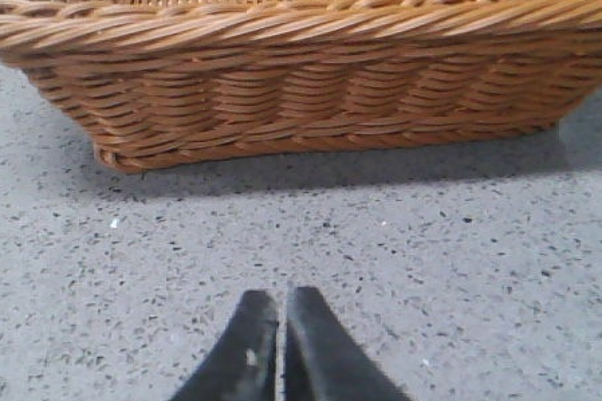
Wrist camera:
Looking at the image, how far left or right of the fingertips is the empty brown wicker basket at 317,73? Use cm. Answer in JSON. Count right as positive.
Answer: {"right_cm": 1.4}
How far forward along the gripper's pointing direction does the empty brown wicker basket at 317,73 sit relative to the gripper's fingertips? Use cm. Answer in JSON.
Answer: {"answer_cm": 10.3}
